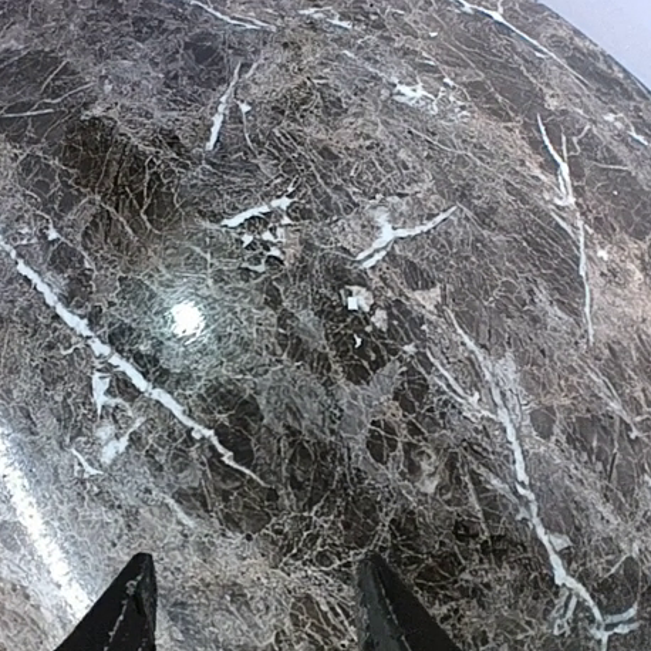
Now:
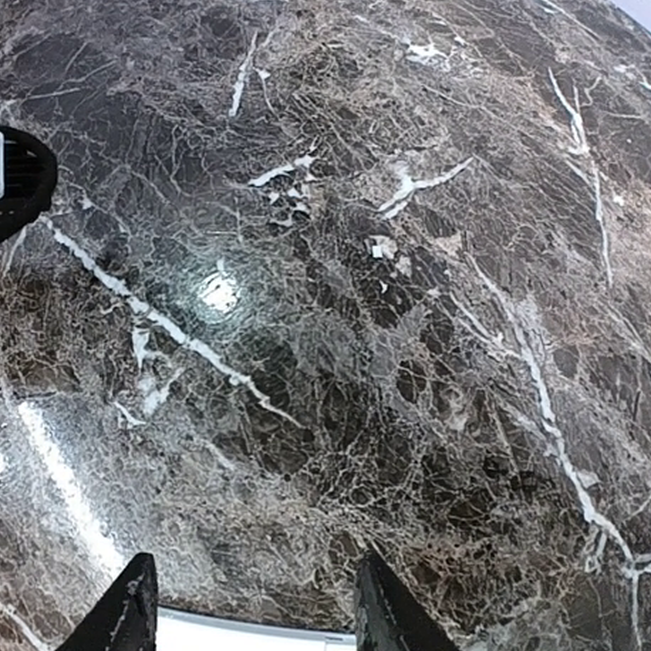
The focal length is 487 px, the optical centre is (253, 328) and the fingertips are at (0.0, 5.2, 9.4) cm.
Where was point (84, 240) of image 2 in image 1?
[47, 274]
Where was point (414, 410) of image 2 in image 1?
[383, 471]
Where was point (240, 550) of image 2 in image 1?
[198, 609]
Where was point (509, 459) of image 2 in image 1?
[480, 523]
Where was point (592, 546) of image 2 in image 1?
[561, 609]
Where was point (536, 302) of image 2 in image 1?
[515, 360]
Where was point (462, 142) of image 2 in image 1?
[446, 190]
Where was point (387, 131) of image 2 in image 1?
[369, 174]
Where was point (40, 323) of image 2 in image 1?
out of view
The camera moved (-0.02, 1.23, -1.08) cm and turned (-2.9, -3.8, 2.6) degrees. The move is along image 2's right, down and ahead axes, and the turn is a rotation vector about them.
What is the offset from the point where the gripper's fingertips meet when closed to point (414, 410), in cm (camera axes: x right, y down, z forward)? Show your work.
Match in image 1: (383, 471)
Lens distortion: too large to triangulate
Depth by eye ≈ 21.1 cm
Right of the camera ≈ 7.3 cm
Down from the camera ≈ 3.7 cm
From the fingertips = (right, down, depth) - fingertips = (7.3, 3.7, 21.1) - (0.0, 5.2, 9.4) = (7.3, -1.5, 11.7) cm
If I closed now, would that point be between the fingertips? no
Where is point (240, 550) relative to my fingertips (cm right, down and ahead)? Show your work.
Match in image 1: (198, 609)
Lens distortion: too large to triangulate
Depth by eye ≈ 19.9 cm
Right of the camera ≈ -0.6 cm
Down from the camera ≈ 9.7 cm
From the fingertips = (right, down, depth) - fingertips = (-0.6, 9.7, 19.9) - (0.0, 5.2, 9.4) = (-0.6, 4.5, 10.5) cm
If I closed now, would that point be between the fingertips? no
